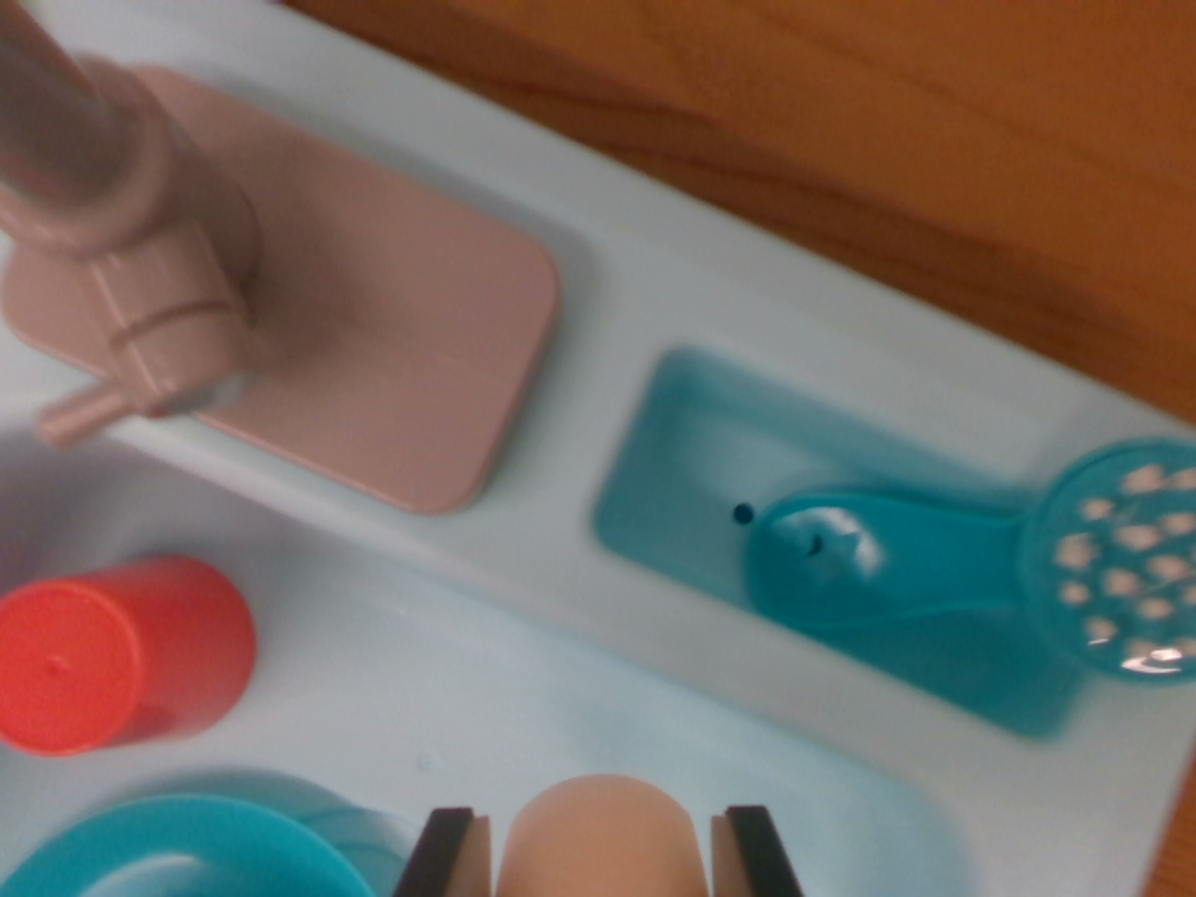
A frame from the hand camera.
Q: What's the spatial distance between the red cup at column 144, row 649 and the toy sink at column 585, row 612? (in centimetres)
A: 7.9 cm
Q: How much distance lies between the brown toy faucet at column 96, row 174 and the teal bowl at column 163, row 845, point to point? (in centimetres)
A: 16.1 cm
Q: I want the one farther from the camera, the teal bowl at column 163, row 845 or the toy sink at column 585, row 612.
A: The teal bowl
